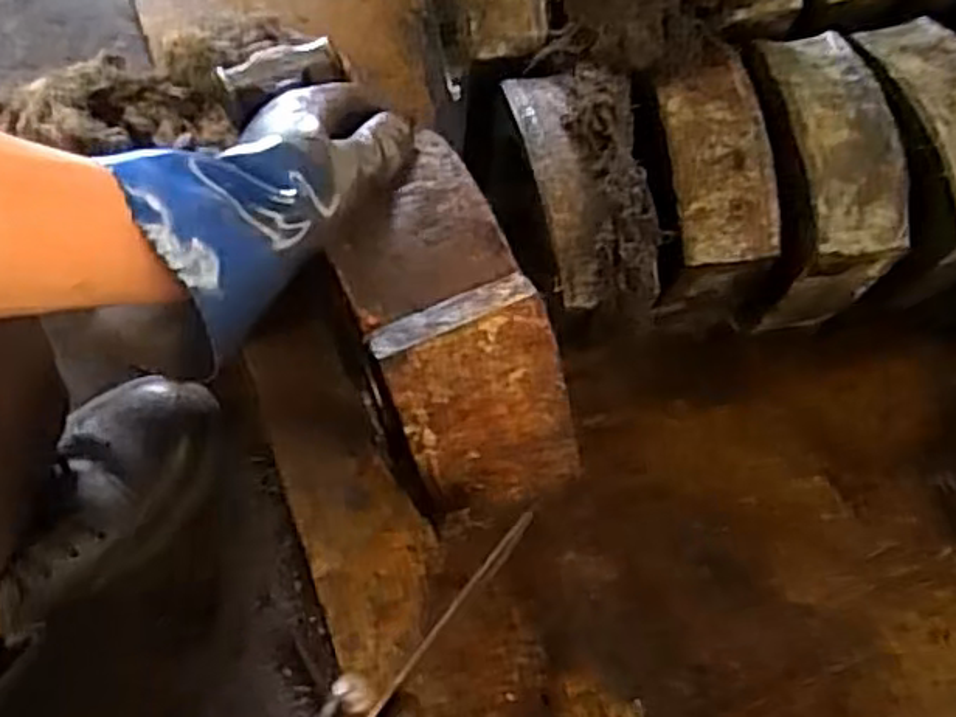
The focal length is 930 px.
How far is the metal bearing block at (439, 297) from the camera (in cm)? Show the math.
Edges: (420, 130), (541, 495)
Real size ≈ 20.0 cm
Apparent size = √((541 − 420)² + (495 − 130)²) = 385 px
Depth = focal length × real size ÷ apparent size = 930 × 20.0 ÷ 385 = 48.3 cm
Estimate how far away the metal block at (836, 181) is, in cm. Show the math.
Edges: (821, 33), (827, 319)
Real size ≈ 19.3 cm
Apparent size = √((827 − 821)² + (319 − 33)²) = 286 px
Depth = focal length × real size ÷ apparent size = 930 × 19.3 ÷ 286 = 62.8 cm
